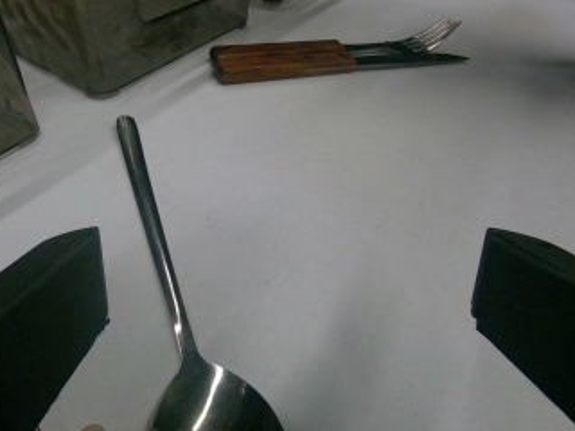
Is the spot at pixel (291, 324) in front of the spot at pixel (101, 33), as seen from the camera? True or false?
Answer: true
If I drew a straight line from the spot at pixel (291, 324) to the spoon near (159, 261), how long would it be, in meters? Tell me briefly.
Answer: roughly 0.057 m
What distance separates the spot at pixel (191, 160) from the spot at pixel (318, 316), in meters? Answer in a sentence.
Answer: I'd say 0.099 m.
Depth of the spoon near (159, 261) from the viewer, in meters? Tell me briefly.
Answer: Close to 0.151 m.
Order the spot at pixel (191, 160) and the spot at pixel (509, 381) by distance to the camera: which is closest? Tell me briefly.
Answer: Closer: the spot at pixel (509, 381)
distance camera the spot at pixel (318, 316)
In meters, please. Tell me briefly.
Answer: Estimated at 0.149 m.
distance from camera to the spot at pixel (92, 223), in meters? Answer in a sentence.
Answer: The depth is 0.156 m.
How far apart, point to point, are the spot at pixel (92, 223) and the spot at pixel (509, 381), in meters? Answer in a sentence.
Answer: It's about 0.171 m.
